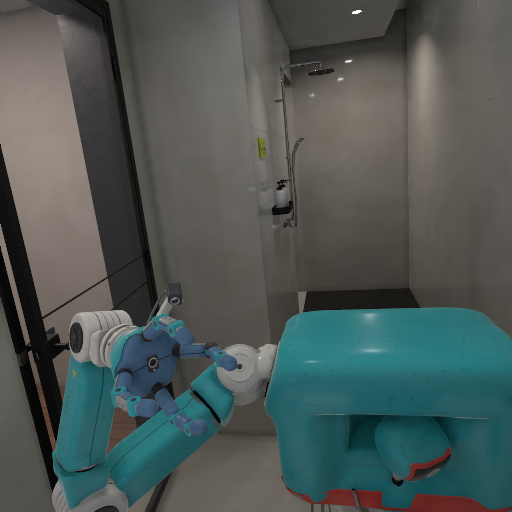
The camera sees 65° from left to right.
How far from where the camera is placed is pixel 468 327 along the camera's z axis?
0.710 metres

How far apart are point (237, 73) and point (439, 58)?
165.9cm

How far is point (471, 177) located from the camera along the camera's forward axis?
2.186 metres

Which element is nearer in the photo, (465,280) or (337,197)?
(465,280)

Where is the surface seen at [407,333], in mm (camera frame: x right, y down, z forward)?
(268, 137, 711)

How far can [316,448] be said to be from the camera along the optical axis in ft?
2.271

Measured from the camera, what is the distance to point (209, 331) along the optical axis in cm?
215.6

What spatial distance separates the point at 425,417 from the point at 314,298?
3647 millimetres

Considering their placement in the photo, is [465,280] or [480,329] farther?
[465,280]

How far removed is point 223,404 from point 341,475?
0.835ft

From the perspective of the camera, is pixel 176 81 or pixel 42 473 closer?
pixel 42 473

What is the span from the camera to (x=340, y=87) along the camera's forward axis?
394.8 cm

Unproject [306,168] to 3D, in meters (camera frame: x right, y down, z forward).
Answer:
(0.528, -0.915, 4.201)

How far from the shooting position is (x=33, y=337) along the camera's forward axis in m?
1.148

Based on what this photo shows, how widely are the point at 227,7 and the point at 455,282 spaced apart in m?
2.067

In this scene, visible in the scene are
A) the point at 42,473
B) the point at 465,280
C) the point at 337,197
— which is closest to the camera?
the point at 42,473

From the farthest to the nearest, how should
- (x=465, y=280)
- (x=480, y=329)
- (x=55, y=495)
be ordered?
(x=465, y=280) > (x=480, y=329) > (x=55, y=495)

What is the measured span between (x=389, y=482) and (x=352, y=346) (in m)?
0.258

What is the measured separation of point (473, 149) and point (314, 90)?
223.1 centimetres

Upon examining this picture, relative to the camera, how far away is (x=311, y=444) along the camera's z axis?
2.258ft

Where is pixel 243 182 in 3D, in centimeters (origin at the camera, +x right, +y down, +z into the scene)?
(-6.0, -35.1, 192.1)

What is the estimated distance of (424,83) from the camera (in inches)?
123.87

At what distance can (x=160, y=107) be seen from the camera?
1903mm
